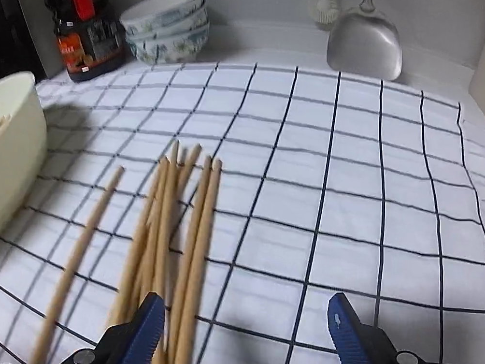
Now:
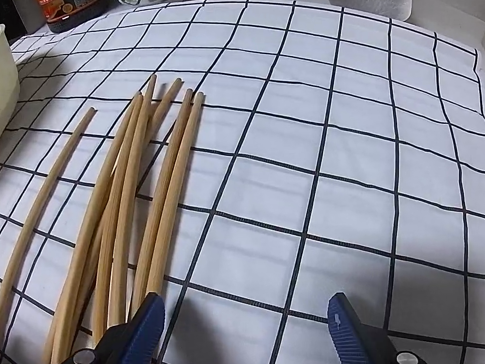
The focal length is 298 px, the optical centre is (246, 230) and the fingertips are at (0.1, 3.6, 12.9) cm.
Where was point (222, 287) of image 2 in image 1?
[242, 324]
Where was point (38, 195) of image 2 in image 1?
[76, 243]
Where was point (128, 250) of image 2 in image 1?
[164, 294]
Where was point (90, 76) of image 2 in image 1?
[115, 134]
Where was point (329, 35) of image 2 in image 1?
[328, 101]
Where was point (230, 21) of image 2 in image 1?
[240, 87]
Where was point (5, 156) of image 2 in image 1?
[38, 202]
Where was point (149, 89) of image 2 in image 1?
[174, 152]
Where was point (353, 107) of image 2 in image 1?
[347, 170]
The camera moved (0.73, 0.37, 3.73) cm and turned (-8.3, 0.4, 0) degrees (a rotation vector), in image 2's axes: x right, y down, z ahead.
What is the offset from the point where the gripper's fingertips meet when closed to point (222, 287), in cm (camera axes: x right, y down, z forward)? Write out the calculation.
Same point in image 1: (242, 324)
Lens distortion: too large to triangulate
Depth ≈ 13.3 cm
Right of the camera = (x - centre x) · depth / focal length = (222 - 246) · 13.3 / 298 = -1.1 cm
Down from the camera = (y - centre y) · depth / focal length = (287 - 230) · 13.3 / 298 = 2.5 cm
Offset = (right, down, depth) - fingertips = (-1.1, 2.5, 13.3) - (0.1, 3.6, 12.9) = (-1.2, -1.1, 0.4) cm
Is that point where the fingertips would close? maybe
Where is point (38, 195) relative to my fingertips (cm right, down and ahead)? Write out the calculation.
Same point in image 1: (76, 243)
Lens distortion: too large to triangulate
Depth ≈ 15.7 cm
Right of the camera ≈ -13.4 cm
Down from the camera ≈ -2.3 cm
Offset = (right, down, depth) - fingertips = (-13.4, -2.3, 15.7) - (0.1, 3.6, 12.9) = (-13.5, -5.9, 2.8) cm
Is that point where the fingertips would close? no
